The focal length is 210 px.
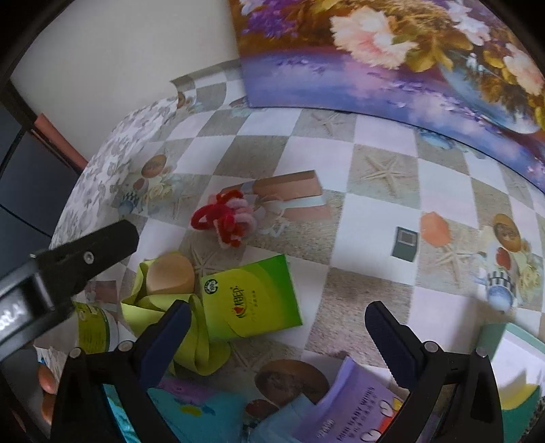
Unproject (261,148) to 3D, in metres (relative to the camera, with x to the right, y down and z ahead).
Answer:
(-0.015, -0.095, 0.202)

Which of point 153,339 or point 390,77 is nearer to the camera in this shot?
point 153,339

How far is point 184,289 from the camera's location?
5.85 inches

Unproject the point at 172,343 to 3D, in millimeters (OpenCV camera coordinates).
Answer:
(-48, 48, 80)

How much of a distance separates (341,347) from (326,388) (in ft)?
0.103

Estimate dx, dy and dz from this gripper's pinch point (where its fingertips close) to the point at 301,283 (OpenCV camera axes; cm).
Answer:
(1.7, -0.6, 1.5)

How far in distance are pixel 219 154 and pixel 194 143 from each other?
5.7 centimetres

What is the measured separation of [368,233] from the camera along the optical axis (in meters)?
0.145

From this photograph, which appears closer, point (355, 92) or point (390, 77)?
point (390, 77)

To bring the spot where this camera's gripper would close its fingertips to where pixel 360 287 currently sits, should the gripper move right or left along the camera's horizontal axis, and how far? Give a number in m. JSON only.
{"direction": "right", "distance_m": 0.057}

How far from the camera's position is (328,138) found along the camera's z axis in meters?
0.188

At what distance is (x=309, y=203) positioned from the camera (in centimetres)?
16.6

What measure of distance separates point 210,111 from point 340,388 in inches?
13.93

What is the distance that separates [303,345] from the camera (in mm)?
128

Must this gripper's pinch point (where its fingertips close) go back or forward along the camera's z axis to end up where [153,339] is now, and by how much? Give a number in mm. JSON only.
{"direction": "back", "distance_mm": 62}

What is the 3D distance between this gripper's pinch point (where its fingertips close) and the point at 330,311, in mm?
37

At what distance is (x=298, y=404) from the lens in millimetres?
101

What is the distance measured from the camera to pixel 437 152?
6.09 inches

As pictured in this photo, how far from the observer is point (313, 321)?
13.3 cm

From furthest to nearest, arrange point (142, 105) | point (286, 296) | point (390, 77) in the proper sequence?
point (142, 105) > point (390, 77) > point (286, 296)

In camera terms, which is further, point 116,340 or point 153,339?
point 116,340

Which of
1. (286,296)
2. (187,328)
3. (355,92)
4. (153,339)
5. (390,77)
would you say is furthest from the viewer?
(355,92)

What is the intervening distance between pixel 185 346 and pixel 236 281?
0.060 meters

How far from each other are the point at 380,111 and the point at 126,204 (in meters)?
0.337

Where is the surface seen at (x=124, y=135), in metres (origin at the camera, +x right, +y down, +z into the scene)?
(-0.343, -0.235, 0.336)

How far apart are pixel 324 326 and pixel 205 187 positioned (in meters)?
0.167

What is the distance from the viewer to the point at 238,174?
7.67 inches
